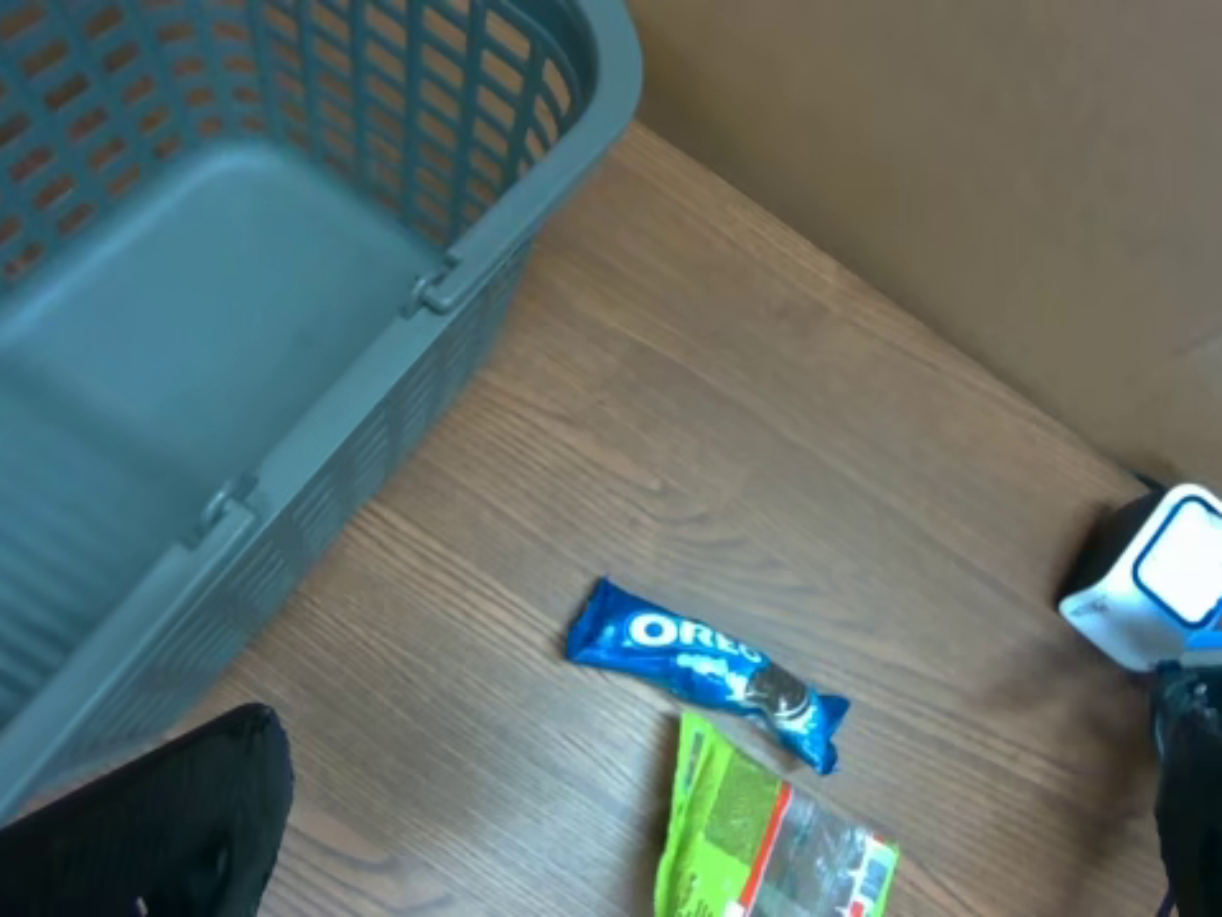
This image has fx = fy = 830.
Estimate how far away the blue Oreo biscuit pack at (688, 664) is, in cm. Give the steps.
Actual size ≈ 17.7 cm
Edges: (581, 615), (833, 731)
Apparent size = sqrt((833 - 581)^2 + (731 - 615)^2) = 277 px
Depth = focal length * actual size / apparent size = 830 * 17.7 / 277 = 53.0 cm
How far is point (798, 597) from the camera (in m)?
0.59
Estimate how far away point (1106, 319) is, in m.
0.61
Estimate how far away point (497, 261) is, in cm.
29.7
